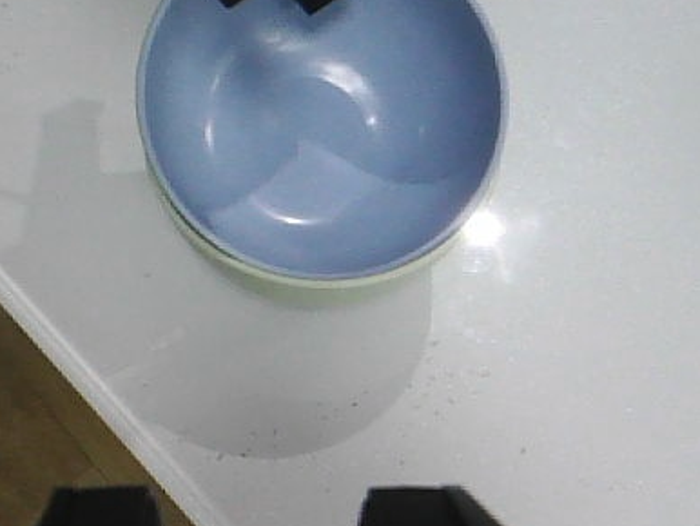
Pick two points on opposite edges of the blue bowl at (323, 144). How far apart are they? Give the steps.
Actual span ≈ 13.2 cm
Edges: (156, 176), (490, 44)
Apparent span = √((490 - 156)² + (176 - 44)²) = 359 px
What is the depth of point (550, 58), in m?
0.424
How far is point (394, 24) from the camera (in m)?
0.356
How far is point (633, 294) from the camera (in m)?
0.373
